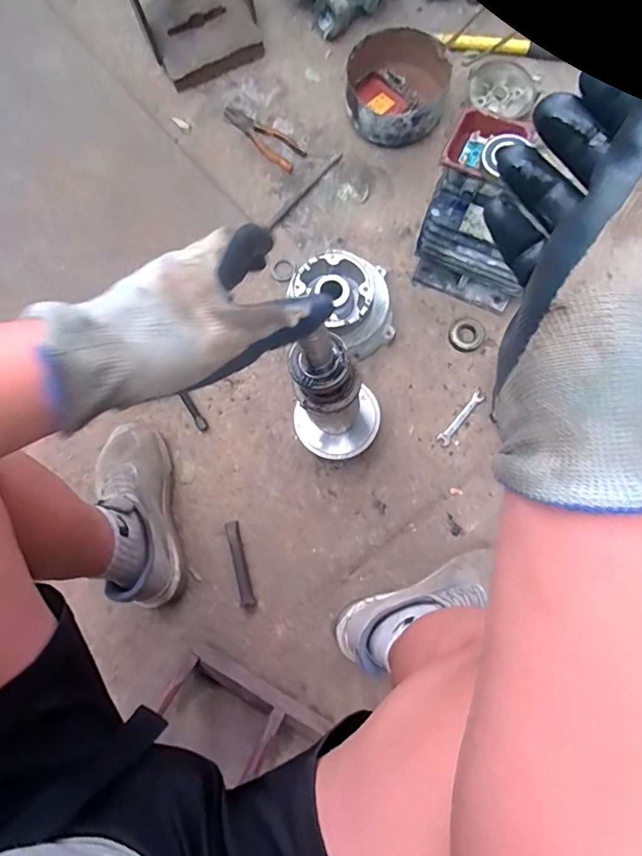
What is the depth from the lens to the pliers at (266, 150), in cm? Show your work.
Edge pixels: (224, 110), (293, 166)
Actual size across the line of sight ≈ 17.6 cm
Apparent size = sqrt((293 - 224)^2 + (166 - 110)^2) = 89 px
Focal length ≈ 480 px
Distance = focal length * actual size / apparent size = 480 * 17.6 / 89 = 94.9 cm
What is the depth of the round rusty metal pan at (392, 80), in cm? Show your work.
Edge pixels: (398, 26), (398, 148)
Actual size across the line of sight ≈ 23.4 cm
Apparent size = 148 - 26 = 122 px
Distance = focal length * actual size / apparent size = 480 * 23.4 / 122 = 92.1 cm
